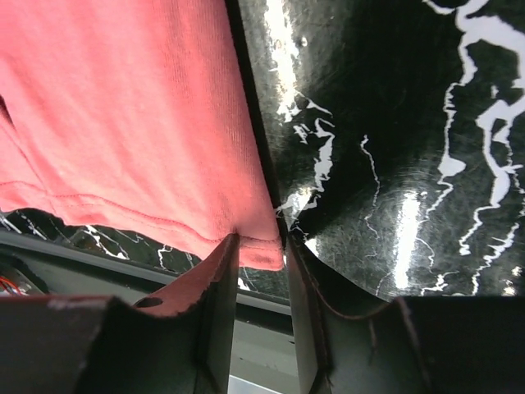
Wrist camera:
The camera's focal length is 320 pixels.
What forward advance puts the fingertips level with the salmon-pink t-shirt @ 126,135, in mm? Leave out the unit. 31
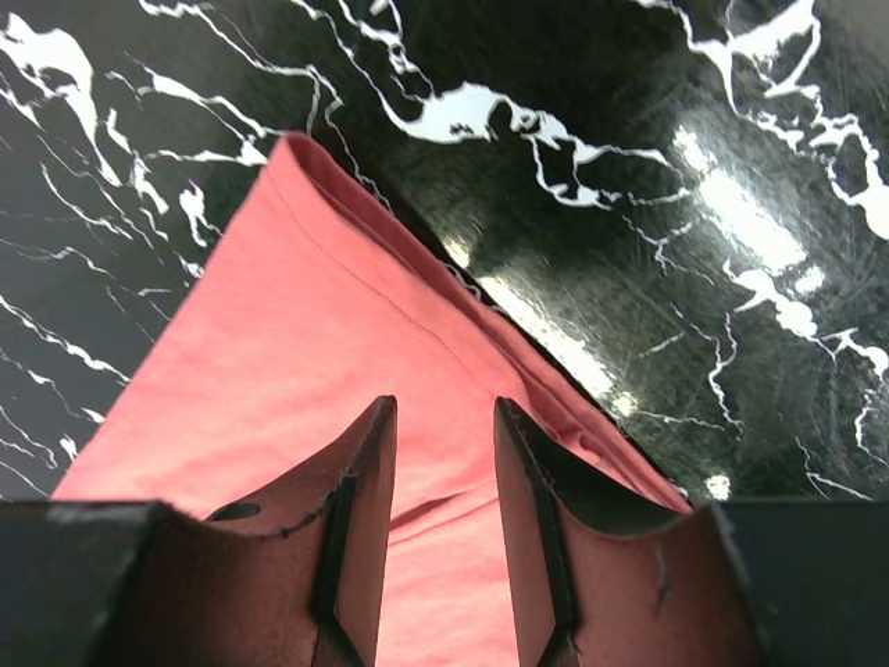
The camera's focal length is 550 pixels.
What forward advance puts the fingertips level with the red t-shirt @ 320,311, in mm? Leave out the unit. 56
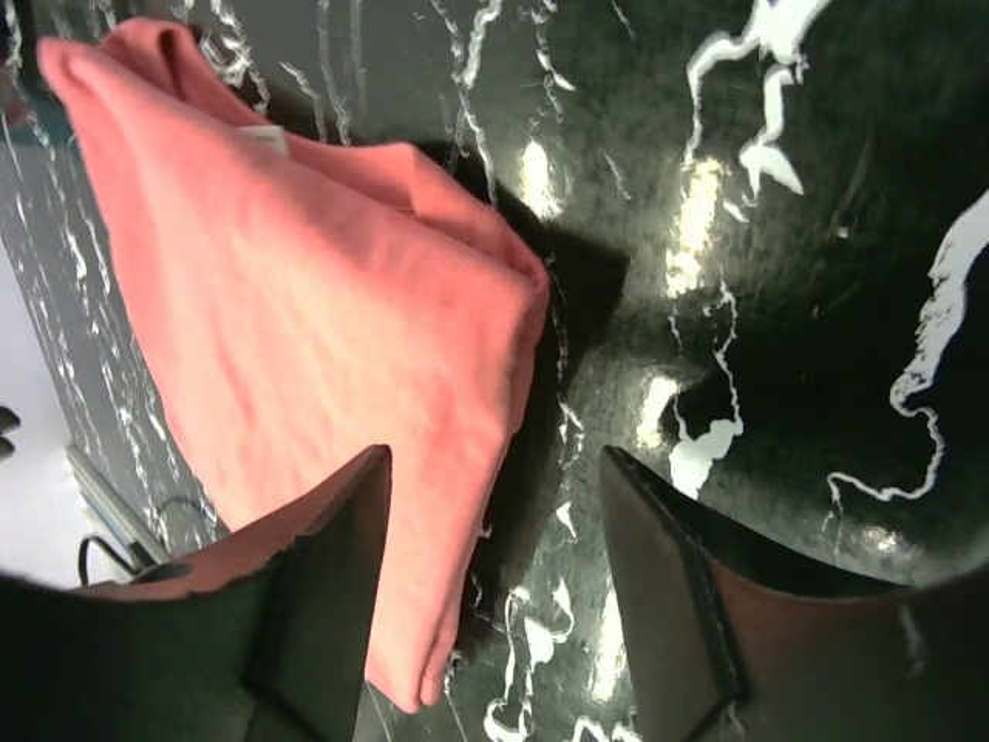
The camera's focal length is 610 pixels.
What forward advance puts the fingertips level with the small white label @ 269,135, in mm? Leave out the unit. 119
